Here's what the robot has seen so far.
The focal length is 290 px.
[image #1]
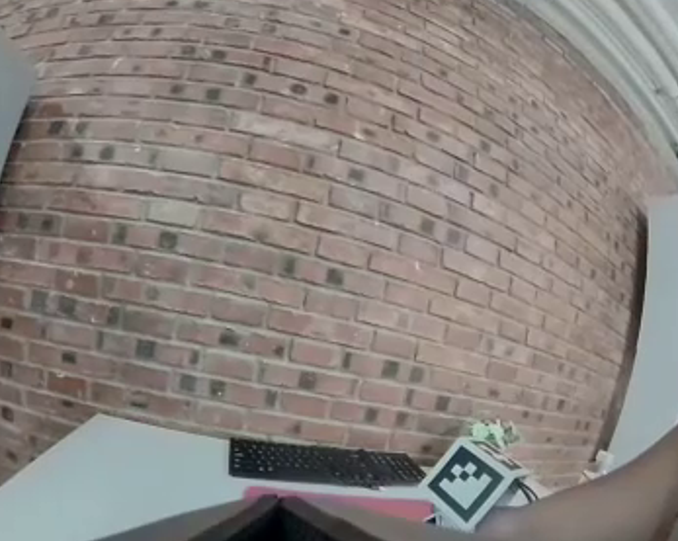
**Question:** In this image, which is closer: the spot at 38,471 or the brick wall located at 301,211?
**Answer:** spot at 38,471

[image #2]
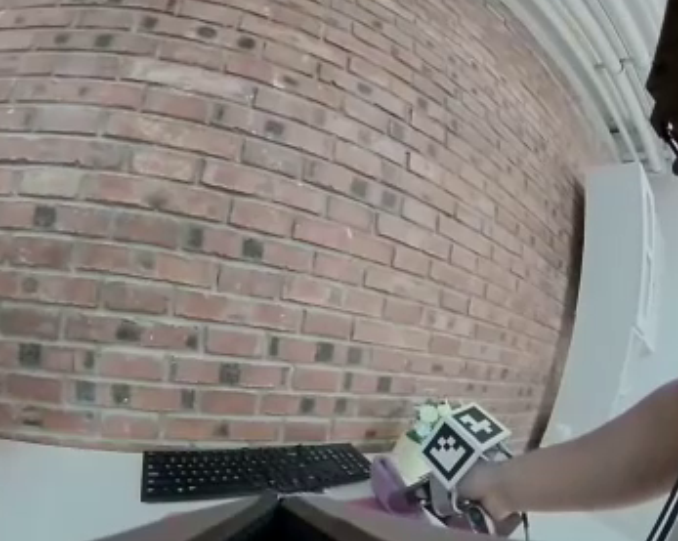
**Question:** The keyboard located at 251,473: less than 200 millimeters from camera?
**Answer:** no

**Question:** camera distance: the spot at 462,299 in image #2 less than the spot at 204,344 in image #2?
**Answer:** no

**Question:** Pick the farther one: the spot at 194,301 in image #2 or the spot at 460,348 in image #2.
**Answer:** spot at 460,348 in image #2

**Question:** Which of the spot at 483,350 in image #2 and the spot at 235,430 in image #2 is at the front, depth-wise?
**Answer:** spot at 235,430 in image #2

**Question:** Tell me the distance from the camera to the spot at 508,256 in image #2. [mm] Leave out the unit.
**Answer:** 948

